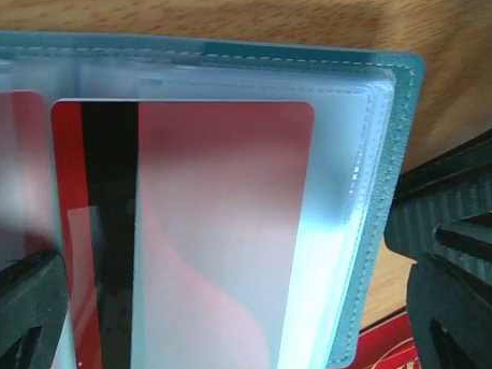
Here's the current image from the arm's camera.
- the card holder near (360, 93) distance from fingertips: 5.3 cm.
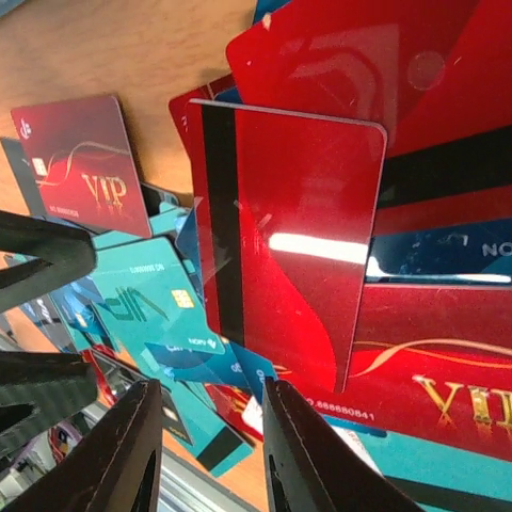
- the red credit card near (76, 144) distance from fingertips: 12.2 cm.
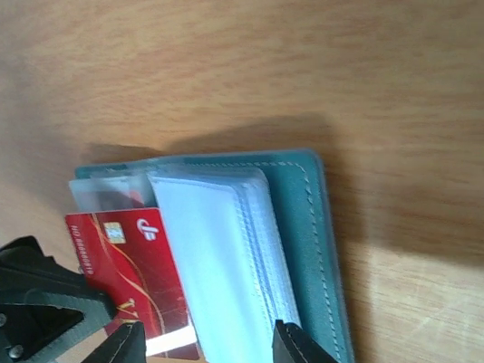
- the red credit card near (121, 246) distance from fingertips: 8.4 cm.
